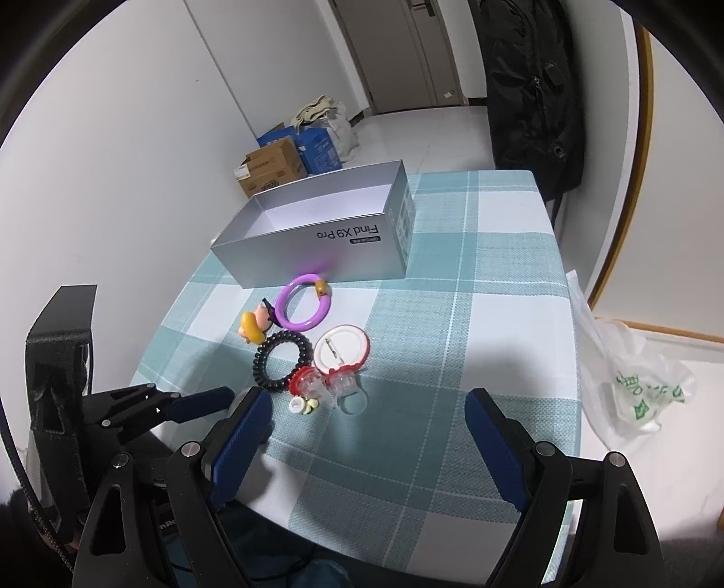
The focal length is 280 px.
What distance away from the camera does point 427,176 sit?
1.037 ft

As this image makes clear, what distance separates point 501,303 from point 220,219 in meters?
1.238

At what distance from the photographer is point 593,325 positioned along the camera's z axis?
0.347 meters

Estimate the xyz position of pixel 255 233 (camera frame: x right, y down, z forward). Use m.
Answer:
(-0.133, -0.095, 0.297)

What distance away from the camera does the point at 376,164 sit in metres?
0.237

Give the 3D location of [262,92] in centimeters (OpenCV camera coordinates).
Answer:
(-58.3, -121.2, 107.7)

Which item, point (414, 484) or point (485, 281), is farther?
point (485, 281)

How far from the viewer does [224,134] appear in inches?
37.70

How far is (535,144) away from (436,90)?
2.141 metres

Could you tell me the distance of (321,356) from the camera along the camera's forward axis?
195 mm

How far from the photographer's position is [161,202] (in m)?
0.786

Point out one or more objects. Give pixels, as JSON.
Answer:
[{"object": "black coat", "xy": [529, 91]}, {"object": "white plastic bag", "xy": [634, 388]}]

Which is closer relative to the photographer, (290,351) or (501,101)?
(290,351)

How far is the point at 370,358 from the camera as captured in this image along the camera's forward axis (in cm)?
18.6

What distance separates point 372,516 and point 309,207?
11.58 inches

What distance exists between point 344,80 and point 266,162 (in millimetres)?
1545

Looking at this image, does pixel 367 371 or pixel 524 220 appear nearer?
pixel 367 371

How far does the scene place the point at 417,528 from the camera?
112mm
